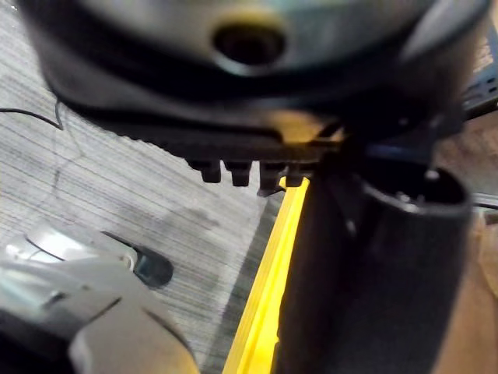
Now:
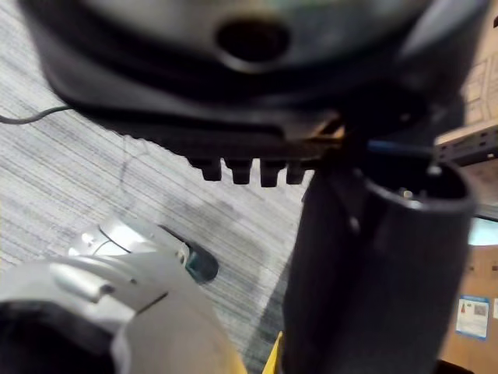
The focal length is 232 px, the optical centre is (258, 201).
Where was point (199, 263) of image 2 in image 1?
[150, 267]
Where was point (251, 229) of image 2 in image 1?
[206, 227]
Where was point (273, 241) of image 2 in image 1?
[230, 236]
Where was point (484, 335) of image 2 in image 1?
hidden
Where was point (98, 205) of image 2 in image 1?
[25, 214]
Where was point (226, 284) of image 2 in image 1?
[182, 285]
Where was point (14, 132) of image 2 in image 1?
out of view
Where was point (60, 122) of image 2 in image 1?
out of view
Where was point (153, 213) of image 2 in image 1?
[93, 219]
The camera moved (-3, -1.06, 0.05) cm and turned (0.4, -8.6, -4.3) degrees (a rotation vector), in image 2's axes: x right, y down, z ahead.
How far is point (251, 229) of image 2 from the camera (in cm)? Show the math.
Same point in image 1: (206, 227)
Lens distortion: small
Corrected for the turn = (206, 227) rotated by (-0.4, 8.6, 4.3) degrees = (240, 225)
Parallax in x = 240 - 251 = -11 px
Pixels from centre = 240 - 258 = -18 px
Depth = (focal length * move right - pixels from centre * move ahead) / parallax = (232 * (-3) - (-18) * 0.05) / (-11) = (-696 - (-0.9)) / (-11) = -695.1 / (-11) = 63.2 cm
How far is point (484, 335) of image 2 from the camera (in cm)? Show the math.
Same point in image 1: hidden, so can't triangulate
Depth ≈ 34.1 cm
